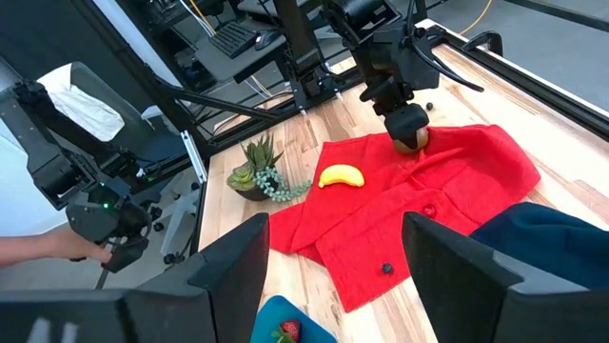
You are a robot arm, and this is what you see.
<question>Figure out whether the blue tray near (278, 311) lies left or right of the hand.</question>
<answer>left</answer>
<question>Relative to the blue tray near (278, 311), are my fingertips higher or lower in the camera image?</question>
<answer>higher</answer>
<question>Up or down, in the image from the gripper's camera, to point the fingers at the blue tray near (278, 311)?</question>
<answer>down</answer>
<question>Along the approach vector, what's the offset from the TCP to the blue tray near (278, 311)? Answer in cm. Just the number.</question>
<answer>23.7</answer>
